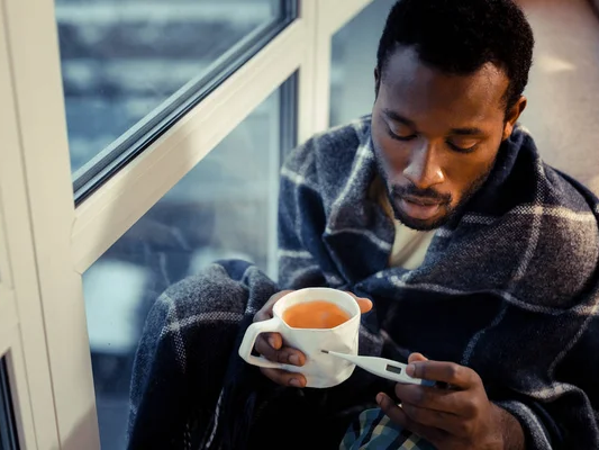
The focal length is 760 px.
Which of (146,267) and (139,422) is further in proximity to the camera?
(146,267)

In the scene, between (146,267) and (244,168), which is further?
(244,168)

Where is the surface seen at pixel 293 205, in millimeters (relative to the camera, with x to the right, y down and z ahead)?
(-8, -28, 1072)

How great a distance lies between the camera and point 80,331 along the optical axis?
0.77 metres

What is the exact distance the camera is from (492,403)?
2.75 ft

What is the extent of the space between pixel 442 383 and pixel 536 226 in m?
0.22

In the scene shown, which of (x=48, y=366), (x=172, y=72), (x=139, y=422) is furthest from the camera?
(x=172, y=72)

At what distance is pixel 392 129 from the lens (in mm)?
821

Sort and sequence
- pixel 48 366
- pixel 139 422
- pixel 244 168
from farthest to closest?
pixel 244 168
pixel 139 422
pixel 48 366

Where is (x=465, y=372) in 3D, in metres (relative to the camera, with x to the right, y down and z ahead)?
(0.16, 0.14, 0.74)

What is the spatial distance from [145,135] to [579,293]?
531 mm

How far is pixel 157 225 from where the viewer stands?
1042 millimetres

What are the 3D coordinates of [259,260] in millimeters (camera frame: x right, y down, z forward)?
(-72, 63, 1356)

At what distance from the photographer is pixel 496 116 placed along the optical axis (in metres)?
0.80

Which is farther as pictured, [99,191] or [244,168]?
[244,168]

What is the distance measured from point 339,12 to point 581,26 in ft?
1.49

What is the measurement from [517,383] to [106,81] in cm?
60

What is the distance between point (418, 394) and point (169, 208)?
467 mm

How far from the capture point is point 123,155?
0.83 metres

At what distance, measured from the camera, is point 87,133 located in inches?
31.9

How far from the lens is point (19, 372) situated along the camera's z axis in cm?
69

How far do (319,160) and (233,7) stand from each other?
0.33 meters

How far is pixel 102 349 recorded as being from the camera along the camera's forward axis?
95cm
